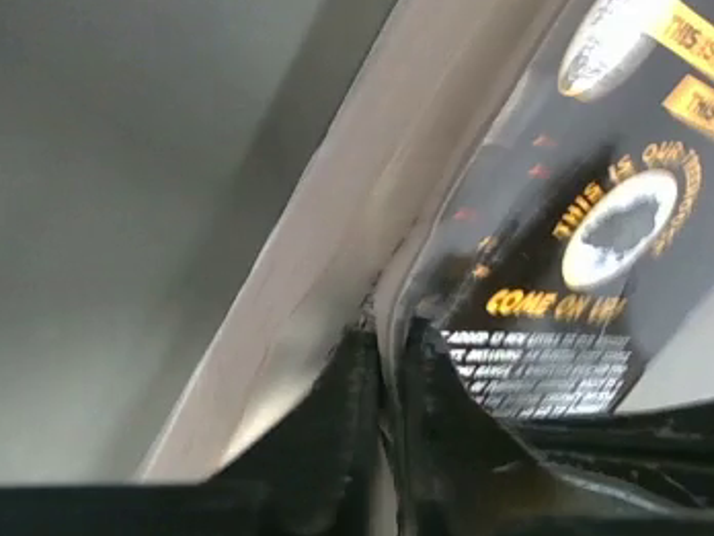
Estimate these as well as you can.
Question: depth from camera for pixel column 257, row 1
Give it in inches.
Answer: 4.4 in

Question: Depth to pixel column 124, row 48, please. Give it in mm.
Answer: 108 mm

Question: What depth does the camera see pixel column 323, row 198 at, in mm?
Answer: 137 mm

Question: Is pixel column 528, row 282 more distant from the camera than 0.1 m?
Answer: Yes

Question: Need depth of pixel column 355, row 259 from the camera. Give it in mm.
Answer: 140 mm

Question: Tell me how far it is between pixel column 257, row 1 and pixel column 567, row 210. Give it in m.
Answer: 0.071 m

